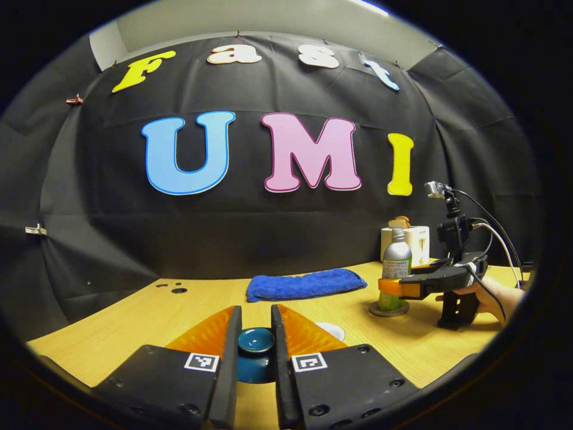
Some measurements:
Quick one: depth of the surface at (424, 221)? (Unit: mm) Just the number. 772
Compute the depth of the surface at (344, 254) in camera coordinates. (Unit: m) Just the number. 0.739
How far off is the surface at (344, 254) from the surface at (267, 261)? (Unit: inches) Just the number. 12.1
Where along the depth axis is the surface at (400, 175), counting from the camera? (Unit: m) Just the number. 0.722
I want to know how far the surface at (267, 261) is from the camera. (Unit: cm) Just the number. 67.7
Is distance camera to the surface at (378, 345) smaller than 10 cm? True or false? False
